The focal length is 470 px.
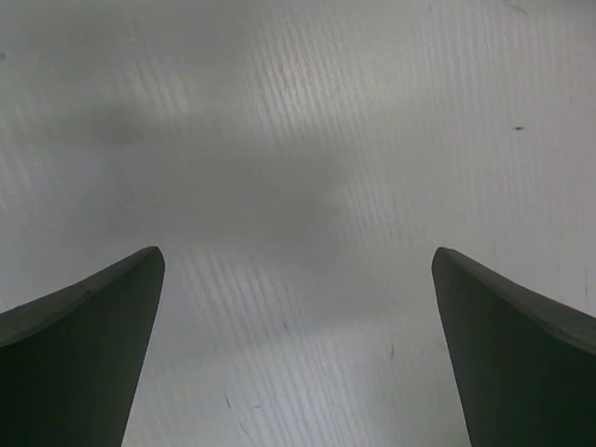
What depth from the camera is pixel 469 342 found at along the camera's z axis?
120mm

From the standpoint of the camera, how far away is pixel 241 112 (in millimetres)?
187

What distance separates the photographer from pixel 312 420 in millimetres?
233

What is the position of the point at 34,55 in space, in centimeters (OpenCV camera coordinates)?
(-9.8, -6.2, 16.9)

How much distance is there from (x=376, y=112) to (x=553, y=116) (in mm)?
84

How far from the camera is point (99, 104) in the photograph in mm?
178

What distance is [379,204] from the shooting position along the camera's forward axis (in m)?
0.208

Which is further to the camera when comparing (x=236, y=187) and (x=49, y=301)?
(x=236, y=187)

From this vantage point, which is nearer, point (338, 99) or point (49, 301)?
point (49, 301)

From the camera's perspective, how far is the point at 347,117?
19.5 centimetres

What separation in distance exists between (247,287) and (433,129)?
10.7 centimetres

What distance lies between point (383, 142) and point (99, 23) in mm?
121

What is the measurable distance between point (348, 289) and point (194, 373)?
0.081 metres

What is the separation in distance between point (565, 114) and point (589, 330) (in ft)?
0.526

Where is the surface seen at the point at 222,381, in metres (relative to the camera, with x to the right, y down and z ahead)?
(-0.035, 0.074, 0.219)

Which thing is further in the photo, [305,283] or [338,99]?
[305,283]

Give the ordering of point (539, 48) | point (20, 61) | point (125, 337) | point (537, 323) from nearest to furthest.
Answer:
point (537, 323)
point (125, 337)
point (20, 61)
point (539, 48)

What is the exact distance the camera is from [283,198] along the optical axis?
200 mm

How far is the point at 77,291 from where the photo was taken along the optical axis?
10.6cm

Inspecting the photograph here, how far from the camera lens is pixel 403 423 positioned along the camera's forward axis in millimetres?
244

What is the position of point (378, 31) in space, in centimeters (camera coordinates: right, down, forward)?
(3.3, -7.8, 18.7)

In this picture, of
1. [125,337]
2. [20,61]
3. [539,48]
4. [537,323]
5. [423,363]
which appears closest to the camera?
[537,323]

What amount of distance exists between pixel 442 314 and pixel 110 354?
0.095 m
